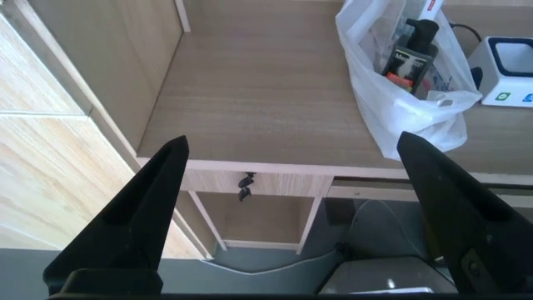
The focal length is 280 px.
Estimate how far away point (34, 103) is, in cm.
30.6
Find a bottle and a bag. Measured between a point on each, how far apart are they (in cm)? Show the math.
Bottle: at (415, 52), depth: about 41.1 cm
Bag: at (395, 113), depth: about 35.0 cm
Difference in the image plane: about 11.7 cm
Depth difference = 41.1 - 35.0 = 6.1 cm
Total distance = sqrt(difference in the image plane^2 + depth difference^2) = sqrt(11.7^2 + 6.1^2) = 13.2 cm
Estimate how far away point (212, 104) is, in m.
0.477
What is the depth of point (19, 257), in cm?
107.6
